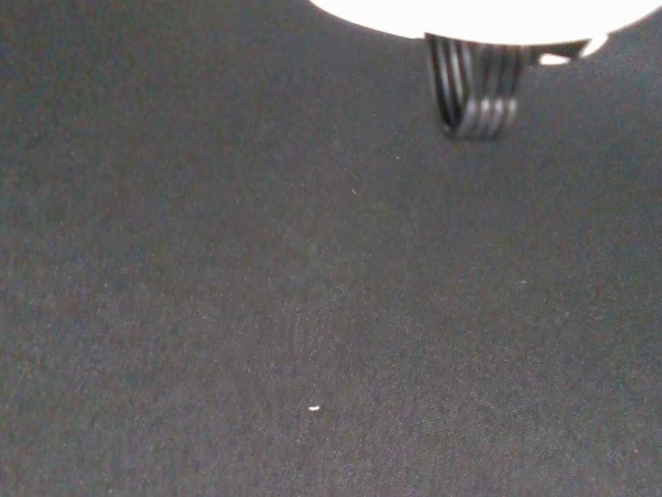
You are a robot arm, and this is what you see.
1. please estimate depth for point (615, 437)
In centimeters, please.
22.3 centimeters
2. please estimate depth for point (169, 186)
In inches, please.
8.9 inches
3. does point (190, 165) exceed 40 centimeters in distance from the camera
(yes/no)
no
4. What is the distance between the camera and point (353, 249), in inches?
8.8 inches
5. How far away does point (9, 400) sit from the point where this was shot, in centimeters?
23.2 centimeters
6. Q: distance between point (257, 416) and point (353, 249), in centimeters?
5.7 centimeters
